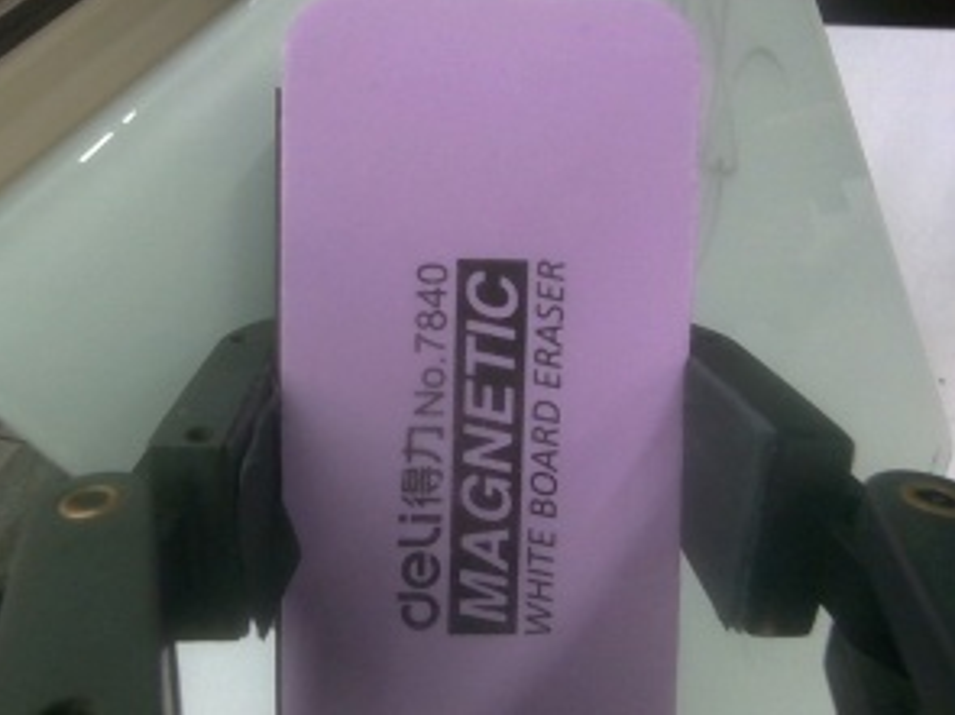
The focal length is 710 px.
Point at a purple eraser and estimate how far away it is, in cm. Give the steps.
Pixel: (490, 108)
Opposite edges: (281, 351), (683, 354)
Apparent size = √((683 - 281)² + (354 - 351)²) = 402 px
Physical size ≈ 5.0 cm
Distance from the camera = focal length · physical size / apparent size = 710 · 5.0 / 402 = 8.8 cm
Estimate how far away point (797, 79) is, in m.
0.193
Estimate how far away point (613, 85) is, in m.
0.085
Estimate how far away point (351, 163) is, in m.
0.085
